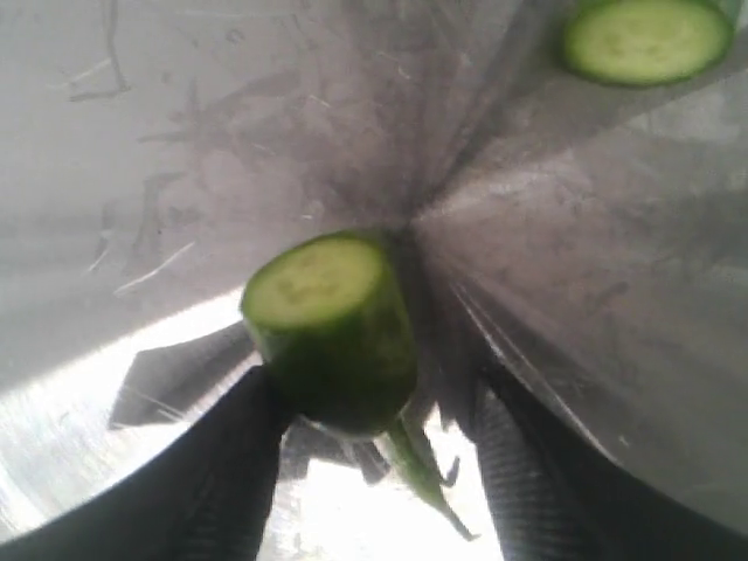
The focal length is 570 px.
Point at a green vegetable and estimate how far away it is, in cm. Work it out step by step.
Position in the image: (333, 338)
Edges: (297, 247), (380, 431)
Span in pixels = sqrt((380 - 297)^2 + (431 - 247)^2) = 202 px
True span ≈ 3.7 cm
Depth = focal length * true span / span in pixels = 570 * 3.7 / 202 = 10.4 cm
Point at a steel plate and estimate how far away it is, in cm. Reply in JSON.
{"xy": [174, 140], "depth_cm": 12.1}
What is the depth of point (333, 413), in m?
0.10
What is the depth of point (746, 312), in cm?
11.9
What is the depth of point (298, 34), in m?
0.12
